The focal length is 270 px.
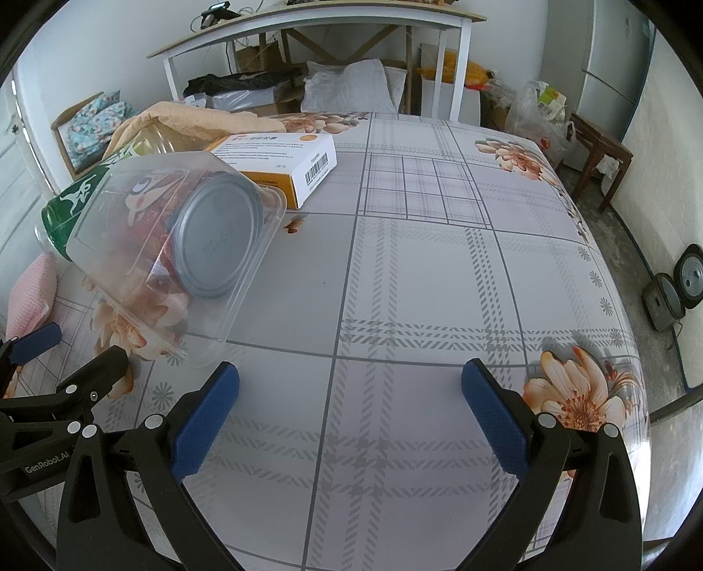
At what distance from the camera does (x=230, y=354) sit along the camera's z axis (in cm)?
12.7

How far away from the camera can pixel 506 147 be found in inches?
10.45

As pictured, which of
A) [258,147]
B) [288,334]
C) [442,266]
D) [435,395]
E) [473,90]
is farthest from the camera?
[473,90]

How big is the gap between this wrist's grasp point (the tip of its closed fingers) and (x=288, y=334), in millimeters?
36

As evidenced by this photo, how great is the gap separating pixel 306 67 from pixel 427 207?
150.5cm

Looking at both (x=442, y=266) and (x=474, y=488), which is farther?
(x=442, y=266)

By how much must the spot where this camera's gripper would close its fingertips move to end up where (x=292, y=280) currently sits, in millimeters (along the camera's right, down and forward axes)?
(-34, -44, 24)

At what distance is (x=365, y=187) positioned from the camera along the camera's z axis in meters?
0.203

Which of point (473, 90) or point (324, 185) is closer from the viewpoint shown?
point (324, 185)

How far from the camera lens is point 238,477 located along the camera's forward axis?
9.1 cm

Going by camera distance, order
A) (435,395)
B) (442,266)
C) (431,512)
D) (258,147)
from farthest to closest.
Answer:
(258,147) > (442,266) > (435,395) > (431,512)

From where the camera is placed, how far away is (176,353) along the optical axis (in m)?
0.122

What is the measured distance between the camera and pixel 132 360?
0.398 feet

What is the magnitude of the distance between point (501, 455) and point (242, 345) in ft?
0.411

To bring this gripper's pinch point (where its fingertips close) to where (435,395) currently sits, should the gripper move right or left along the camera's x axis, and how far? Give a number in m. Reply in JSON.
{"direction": "right", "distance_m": 0.037}

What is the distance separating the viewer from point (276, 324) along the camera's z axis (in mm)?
137

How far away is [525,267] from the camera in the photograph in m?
0.155

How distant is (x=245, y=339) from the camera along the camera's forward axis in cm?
13.2

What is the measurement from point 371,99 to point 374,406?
1513 mm

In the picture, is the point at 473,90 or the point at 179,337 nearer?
the point at 179,337

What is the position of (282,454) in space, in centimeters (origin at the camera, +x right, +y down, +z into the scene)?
(-2.9, 6.9, 9.9)

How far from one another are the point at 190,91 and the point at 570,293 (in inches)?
56.46

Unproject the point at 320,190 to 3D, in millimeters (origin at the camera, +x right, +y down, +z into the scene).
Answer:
(-23, -81, 202)

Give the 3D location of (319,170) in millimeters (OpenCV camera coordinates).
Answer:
(-24, -97, 197)

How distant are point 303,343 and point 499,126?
1785 mm

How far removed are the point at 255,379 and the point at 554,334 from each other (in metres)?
0.167

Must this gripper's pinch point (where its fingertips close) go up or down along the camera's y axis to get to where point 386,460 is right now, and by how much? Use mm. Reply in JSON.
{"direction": "down", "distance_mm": 33}
